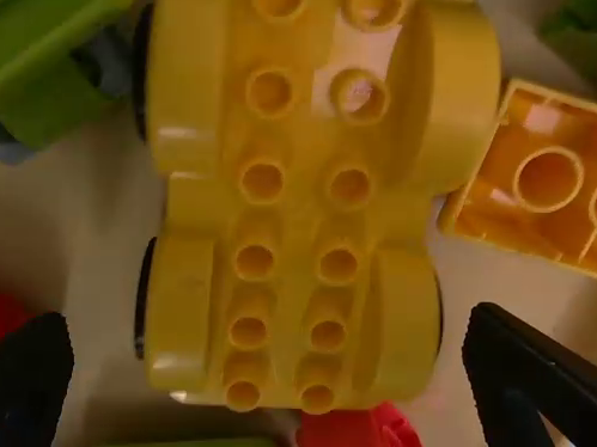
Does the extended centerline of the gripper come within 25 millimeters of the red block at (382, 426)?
No.

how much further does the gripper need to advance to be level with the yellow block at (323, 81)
Approximately 6 millimeters.

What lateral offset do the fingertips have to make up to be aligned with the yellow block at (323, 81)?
9 millimeters right.

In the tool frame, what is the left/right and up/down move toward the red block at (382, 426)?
30 millimeters right, 40 millimeters down.

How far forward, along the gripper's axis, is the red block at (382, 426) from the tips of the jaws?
Approximately 7 millimeters.

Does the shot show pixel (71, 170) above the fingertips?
Yes.

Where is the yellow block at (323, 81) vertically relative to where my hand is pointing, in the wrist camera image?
51 millimeters up.

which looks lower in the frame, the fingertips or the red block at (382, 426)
The red block at (382, 426).

